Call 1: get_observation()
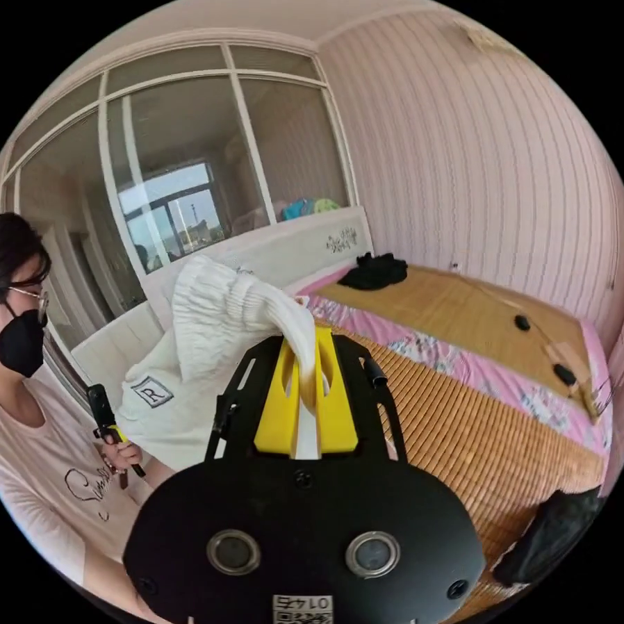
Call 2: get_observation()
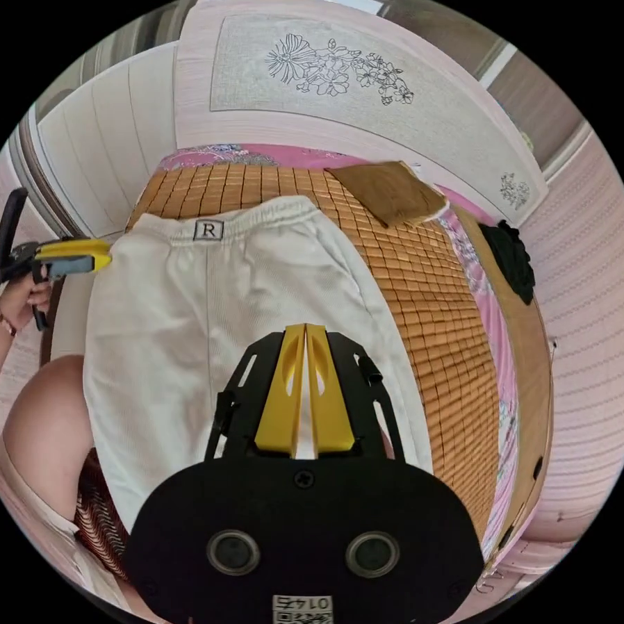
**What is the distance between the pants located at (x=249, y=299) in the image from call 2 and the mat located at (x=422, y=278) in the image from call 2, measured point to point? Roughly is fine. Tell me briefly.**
36cm or so.

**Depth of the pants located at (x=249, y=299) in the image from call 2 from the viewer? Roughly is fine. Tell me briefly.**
Around 24cm.

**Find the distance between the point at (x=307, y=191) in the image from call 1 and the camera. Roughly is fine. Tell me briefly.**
About 197cm from the camera.

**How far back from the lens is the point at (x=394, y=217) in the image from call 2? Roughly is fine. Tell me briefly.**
Looks like 42cm.

